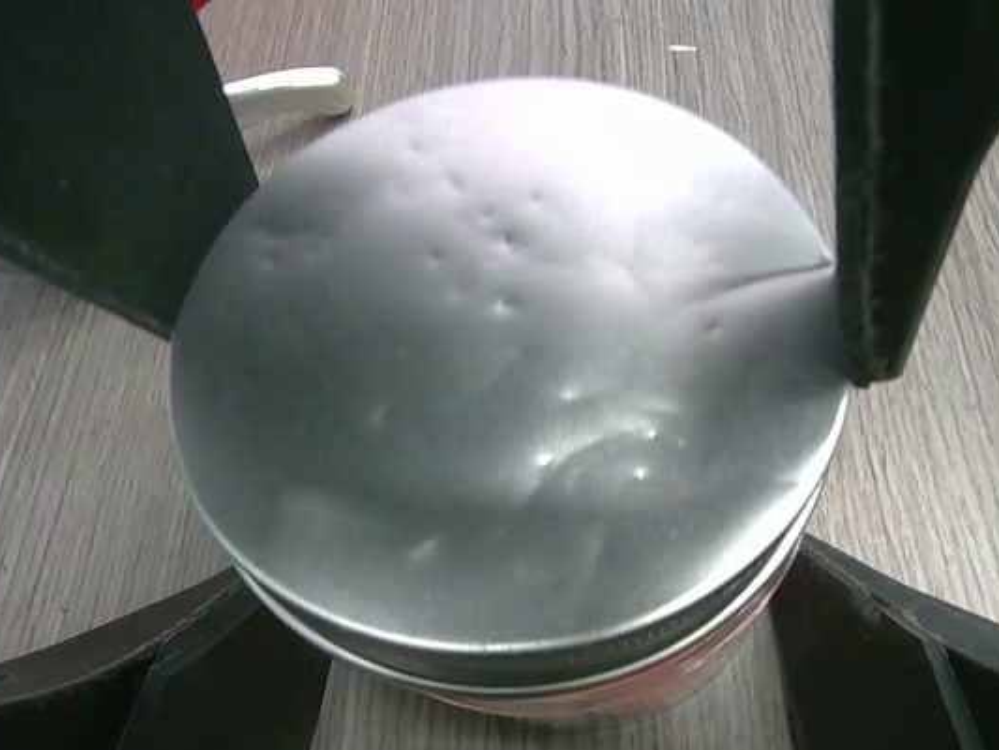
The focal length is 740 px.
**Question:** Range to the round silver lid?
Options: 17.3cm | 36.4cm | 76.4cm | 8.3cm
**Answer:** 8.3cm

